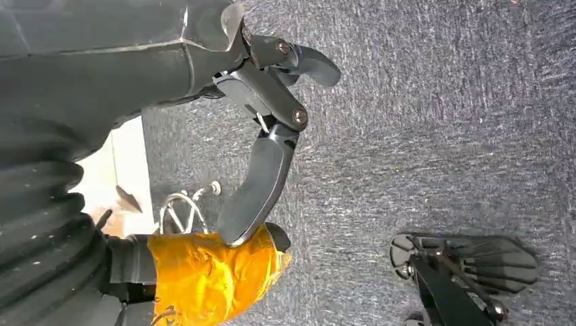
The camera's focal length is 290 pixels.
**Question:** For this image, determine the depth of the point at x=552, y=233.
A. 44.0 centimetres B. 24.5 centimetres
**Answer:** A. 44.0 centimetres

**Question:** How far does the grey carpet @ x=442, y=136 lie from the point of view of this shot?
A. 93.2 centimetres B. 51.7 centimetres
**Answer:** B. 51.7 centimetres

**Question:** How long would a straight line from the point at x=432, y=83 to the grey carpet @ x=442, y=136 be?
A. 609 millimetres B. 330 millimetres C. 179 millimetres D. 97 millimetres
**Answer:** D. 97 millimetres

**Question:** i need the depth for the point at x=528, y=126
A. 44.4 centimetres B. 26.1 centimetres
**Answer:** A. 44.4 centimetres

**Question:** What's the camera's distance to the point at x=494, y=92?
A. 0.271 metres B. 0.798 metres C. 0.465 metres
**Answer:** C. 0.465 metres

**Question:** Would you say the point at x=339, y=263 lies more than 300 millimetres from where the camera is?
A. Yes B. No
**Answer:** A. Yes

